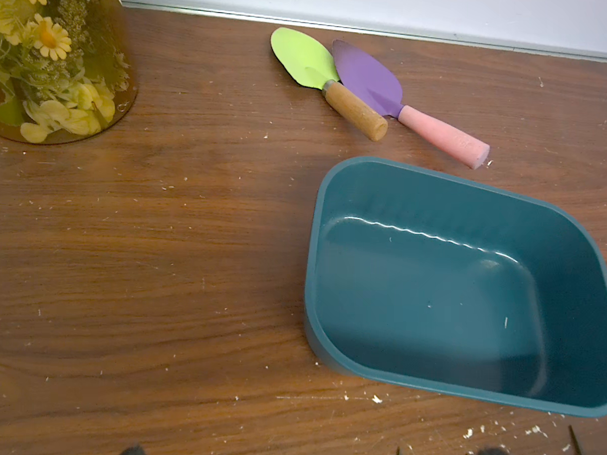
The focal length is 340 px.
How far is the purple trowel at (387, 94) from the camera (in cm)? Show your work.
Real size ~ 20.8 cm
Opposite edges: (332, 52), (480, 165)
Size in pixels = sqrt((480 - 332)**2 + (165 - 52)**2) = 186 px
Depth = focal length * real size / size in pixels = 340 * 20.8 / 186 = 38.0 cm
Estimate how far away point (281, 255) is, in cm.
29.8
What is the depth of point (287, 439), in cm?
24.4
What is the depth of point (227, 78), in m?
0.368
